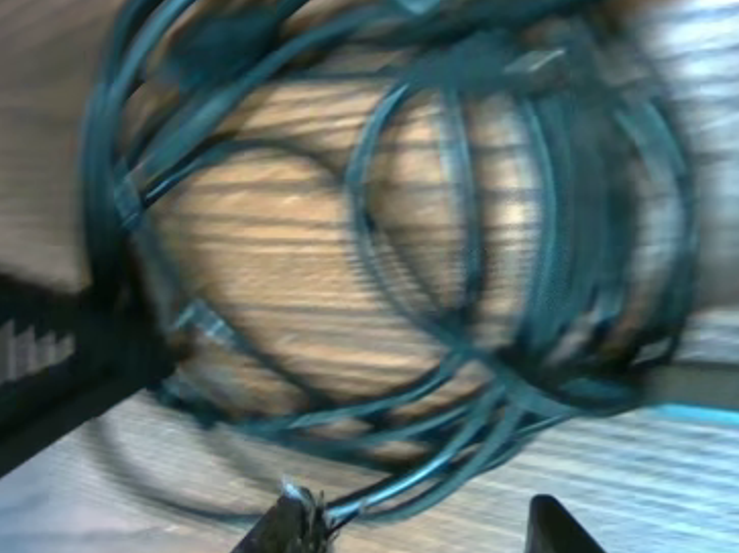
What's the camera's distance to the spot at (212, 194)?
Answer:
About 0.196 meters
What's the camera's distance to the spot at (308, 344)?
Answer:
About 0.189 meters
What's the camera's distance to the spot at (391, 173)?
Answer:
About 0.160 meters
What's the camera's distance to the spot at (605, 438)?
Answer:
About 0.144 meters
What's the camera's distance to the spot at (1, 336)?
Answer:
About 0.171 meters
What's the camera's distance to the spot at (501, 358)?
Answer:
About 0.150 meters
